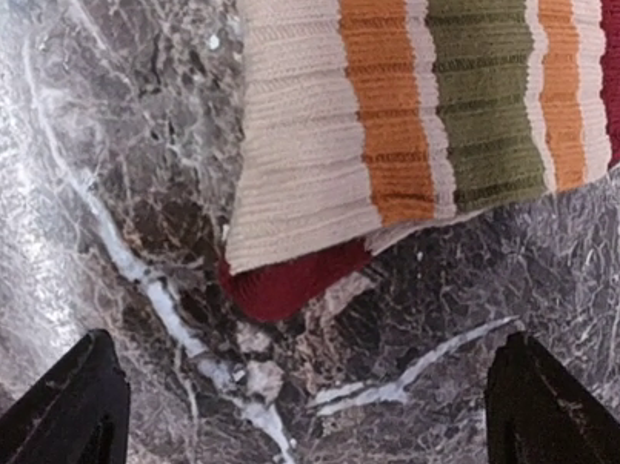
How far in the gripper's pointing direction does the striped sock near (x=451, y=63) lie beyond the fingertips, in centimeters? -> Estimated 7 centimeters.
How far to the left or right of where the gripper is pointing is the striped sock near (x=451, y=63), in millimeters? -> Roughly 35 millimeters right.
